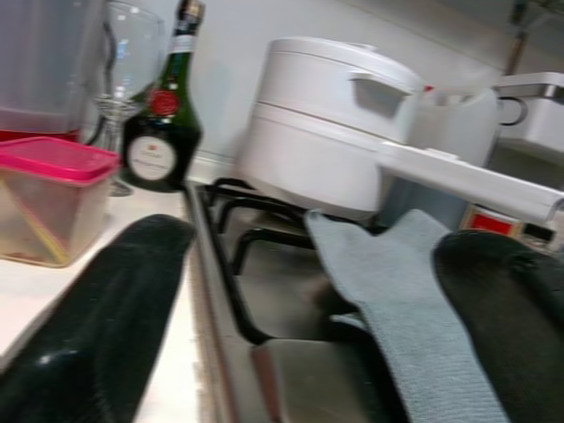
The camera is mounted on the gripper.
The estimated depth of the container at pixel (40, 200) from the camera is 0.23 m.
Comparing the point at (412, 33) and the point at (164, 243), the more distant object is the point at (412, 33).
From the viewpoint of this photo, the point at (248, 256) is 0.30 m away.
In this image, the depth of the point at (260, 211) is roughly 0.45 m.
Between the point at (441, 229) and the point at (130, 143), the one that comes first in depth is the point at (441, 229).
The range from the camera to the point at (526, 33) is 0.71 m.
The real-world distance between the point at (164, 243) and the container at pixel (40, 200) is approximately 0.19 m.
